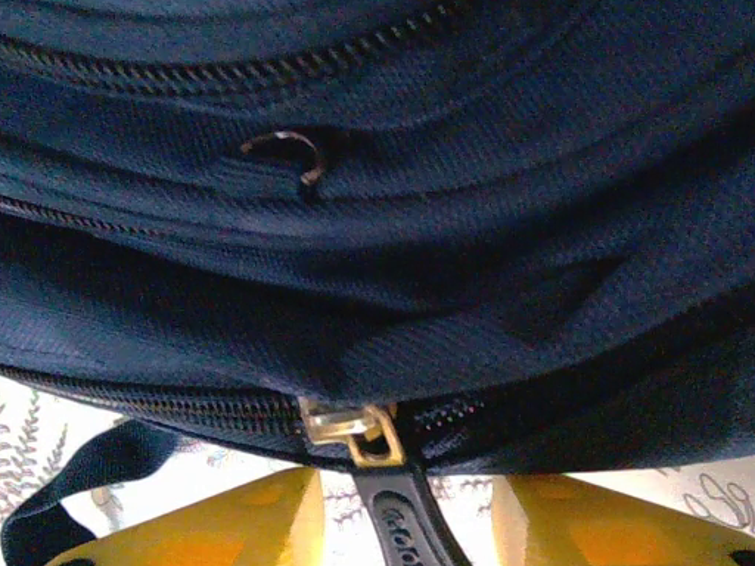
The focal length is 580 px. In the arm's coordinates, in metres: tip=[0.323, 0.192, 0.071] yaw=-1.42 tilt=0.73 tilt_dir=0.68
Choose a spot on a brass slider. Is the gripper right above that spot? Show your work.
Brass slider: pixel (350, 429)
Spot straight below the gripper: (408, 491)
Gap right in the picture ~ 0.001 m
Gap up in the picture ~ 0.012 m
Picture right, in the arm's axes = (cos(yaw), sin(yaw)) = (cos(-1.42), sin(-1.42)) = (0.150, -0.989)
Picture up, in the arm's axes = (-sin(yaw), cos(yaw)) = (0.989, 0.150)
Move = gap right * picture right + gap up * picture up = 0.001 * (0.150, -0.989) + 0.012 * (0.989, 0.150) = (0.012, 0.001) m
Goal = tip + move = (0.323, 0.192) + (0.012, 0.001) = (0.335, 0.193) m
Length of the move = sqrt(0.012**2 + 0.001**2) = 0.012 m
Lined up (within 0.02 m)? 0.012 < 0.02, so yes
